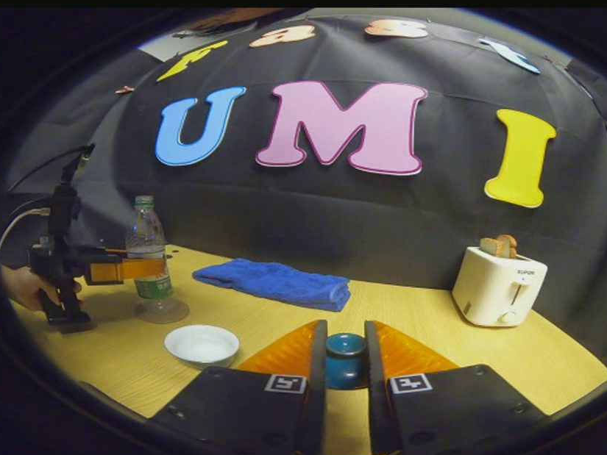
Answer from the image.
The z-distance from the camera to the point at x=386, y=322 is 35.0 centimeters.
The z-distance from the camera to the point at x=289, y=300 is 42.8 centimeters.
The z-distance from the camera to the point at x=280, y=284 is 49.4 centimeters.
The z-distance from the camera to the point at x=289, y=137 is 56.0 centimeters.
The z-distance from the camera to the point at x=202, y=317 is 34.1 centimeters.
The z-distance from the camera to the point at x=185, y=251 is 73.5 centimeters.
